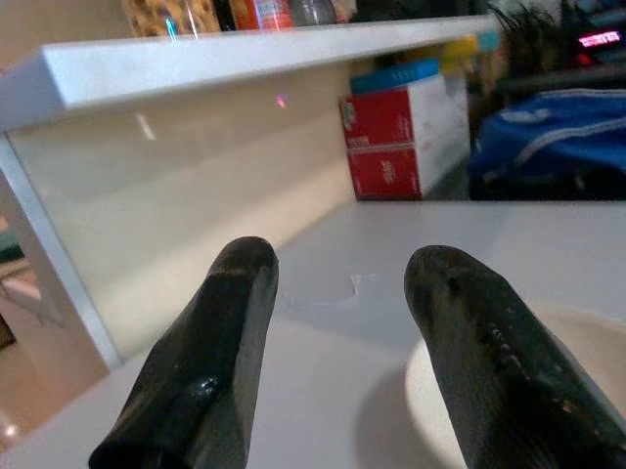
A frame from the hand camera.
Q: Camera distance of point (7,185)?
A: 37.8 cm
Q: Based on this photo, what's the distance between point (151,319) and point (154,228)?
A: 11.5 cm
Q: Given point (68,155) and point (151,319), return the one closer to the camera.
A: point (68,155)
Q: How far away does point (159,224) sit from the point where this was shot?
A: 49.7 cm
